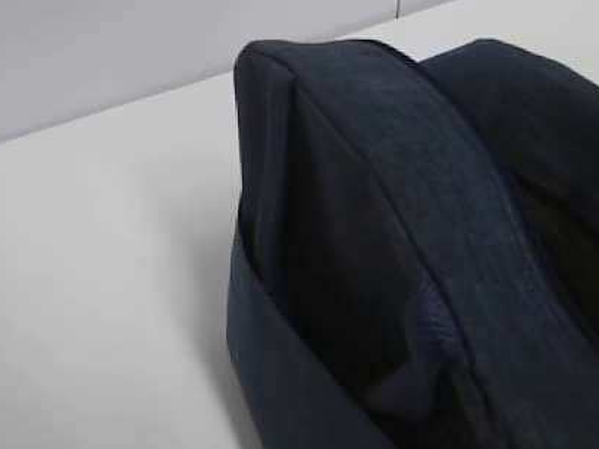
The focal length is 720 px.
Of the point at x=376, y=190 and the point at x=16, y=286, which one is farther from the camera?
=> point at x=16, y=286
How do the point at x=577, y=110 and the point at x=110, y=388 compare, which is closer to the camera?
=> point at x=577, y=110
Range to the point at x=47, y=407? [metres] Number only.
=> 0.364
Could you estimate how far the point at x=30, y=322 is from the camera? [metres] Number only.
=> 0.397
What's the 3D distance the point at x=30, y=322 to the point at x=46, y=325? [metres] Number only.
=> 0.009
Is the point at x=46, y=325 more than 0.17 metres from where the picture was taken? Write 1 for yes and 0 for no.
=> 1
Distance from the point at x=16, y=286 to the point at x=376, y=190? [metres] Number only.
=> 0.272
